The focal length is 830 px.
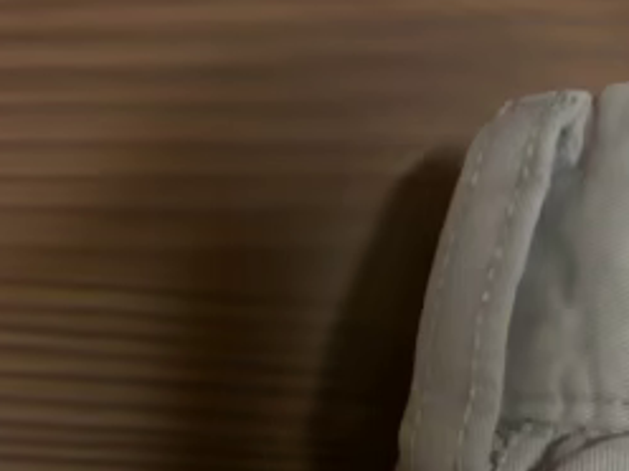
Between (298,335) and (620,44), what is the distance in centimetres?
7.0

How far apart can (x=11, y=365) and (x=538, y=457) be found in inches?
3.06

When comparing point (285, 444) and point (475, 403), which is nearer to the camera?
point (475, 403)

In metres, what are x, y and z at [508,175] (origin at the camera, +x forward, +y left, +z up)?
(0.110, -0.026, 0.008)

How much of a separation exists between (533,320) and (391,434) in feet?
0.091

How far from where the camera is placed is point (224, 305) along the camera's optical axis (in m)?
0.127

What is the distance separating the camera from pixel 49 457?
0.124 m

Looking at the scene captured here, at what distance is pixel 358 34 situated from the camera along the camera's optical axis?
0.441 feet

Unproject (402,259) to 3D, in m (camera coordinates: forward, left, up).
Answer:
(0.127, -0.014, -0.004)

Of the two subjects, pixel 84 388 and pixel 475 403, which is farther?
pixel 84 388

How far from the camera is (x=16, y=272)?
129 mm

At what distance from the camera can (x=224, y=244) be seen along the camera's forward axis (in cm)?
12.9

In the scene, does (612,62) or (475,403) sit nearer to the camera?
(475,403)

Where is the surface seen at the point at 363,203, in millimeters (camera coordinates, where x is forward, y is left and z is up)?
(129, -8, 5)

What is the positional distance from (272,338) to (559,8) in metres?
0.070

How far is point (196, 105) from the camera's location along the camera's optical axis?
0.133 meters

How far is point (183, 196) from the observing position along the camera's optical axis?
130mm

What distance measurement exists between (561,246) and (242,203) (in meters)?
0.049

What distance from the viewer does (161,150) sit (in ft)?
0.433

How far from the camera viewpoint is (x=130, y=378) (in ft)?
0.411

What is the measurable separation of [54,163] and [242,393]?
0.045 meters
